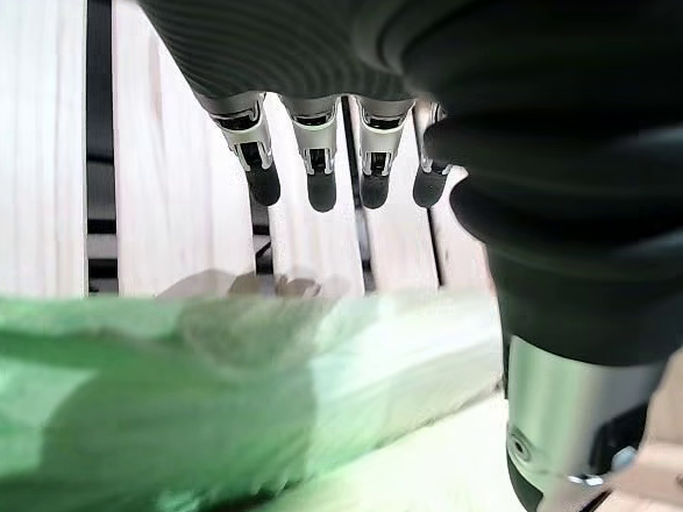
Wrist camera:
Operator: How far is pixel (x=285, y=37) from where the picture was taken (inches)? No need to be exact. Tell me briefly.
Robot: Pixel (x=285, y=37) has a depth from the camera of 3 inches.
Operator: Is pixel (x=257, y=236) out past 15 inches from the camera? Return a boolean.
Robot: false
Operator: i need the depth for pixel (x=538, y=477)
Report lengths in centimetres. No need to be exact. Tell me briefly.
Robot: Pixel (x=538, y=477) has a depth from the camera of 9 centimetres.
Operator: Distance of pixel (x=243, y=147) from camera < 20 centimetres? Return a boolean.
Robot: true
